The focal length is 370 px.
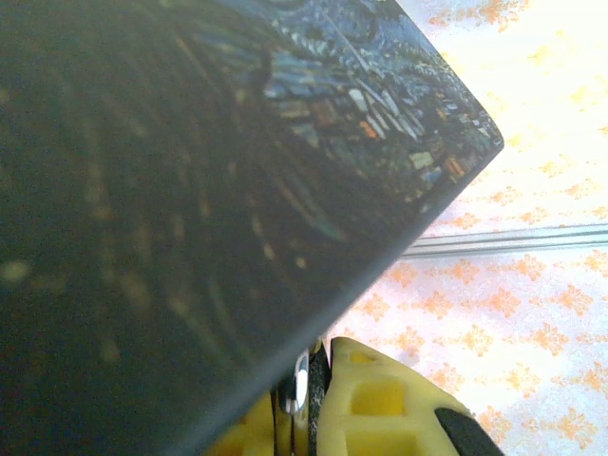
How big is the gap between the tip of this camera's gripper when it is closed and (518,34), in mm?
490

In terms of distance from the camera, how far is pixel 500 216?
72.4cm

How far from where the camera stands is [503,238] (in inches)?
29.98

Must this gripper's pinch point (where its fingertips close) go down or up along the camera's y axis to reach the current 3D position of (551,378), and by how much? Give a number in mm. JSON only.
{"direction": "down", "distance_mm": 225}

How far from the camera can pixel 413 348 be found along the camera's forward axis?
0.726 metres

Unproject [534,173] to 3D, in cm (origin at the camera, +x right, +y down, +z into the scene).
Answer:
(39.2, -9.3, 61.7)

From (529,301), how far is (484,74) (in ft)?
1.525

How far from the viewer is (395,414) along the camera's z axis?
64 mm

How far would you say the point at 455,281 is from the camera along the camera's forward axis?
77.0 cm

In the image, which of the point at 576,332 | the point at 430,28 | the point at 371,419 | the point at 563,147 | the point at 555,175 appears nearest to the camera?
the point at 371,419

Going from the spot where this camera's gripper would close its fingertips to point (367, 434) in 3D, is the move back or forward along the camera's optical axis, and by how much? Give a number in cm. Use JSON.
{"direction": "back", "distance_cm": 3.6}

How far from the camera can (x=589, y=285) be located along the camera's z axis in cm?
70.0

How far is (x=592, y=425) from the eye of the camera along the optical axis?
23.47 inches

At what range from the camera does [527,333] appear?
2.251 ft

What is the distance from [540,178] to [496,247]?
7.35 inches

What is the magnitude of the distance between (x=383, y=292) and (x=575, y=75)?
1.634 ft

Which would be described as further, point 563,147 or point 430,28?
point 563,147

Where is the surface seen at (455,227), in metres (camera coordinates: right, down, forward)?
(0.321, -0.003, 0.767)

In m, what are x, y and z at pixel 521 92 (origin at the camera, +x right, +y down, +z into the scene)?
(0.294, -0.181, 0.491)

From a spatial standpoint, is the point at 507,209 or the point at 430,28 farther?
the point at 507,209

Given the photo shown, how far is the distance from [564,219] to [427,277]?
0.926ft

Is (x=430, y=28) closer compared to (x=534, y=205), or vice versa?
(x=430, y=28)

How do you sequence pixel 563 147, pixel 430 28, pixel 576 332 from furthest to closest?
pixel 576 332 > pixel 563 147 > pixel 430 28

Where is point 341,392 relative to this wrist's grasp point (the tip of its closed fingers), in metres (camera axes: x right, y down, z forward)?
(0.007, -0.004, -0.024)

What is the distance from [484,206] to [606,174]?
18.8cm

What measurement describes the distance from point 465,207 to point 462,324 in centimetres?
22.7

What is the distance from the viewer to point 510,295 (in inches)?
28.65
